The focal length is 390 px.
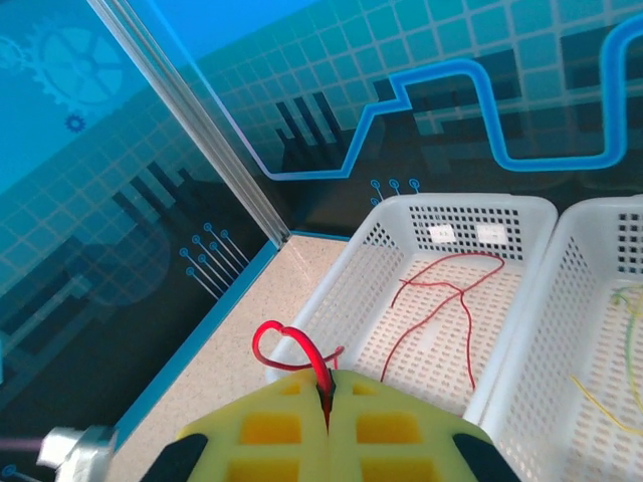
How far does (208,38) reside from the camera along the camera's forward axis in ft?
2.033

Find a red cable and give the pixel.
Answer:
[292,336]

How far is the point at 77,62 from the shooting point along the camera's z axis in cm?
64.0

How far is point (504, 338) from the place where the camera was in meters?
0.374

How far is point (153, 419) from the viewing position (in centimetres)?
68.1

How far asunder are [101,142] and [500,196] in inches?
25.50

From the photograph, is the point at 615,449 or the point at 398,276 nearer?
the point at 615,449

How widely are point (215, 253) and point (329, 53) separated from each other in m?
0.495

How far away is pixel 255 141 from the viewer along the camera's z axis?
0.751m

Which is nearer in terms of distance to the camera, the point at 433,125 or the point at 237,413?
the point at 237,413

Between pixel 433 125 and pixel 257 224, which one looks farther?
pixel 257 224

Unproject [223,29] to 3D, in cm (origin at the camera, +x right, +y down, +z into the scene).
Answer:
(-15.0, -32.4, 58.7)

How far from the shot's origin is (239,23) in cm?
56.1

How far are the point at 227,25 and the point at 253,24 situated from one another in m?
0.054

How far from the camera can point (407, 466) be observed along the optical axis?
5.9cm

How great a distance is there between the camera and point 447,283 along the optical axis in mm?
576

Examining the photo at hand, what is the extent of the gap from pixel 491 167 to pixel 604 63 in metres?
0.165

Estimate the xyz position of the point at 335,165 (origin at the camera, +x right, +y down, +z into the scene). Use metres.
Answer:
(0.021, -0.136, 0.671)
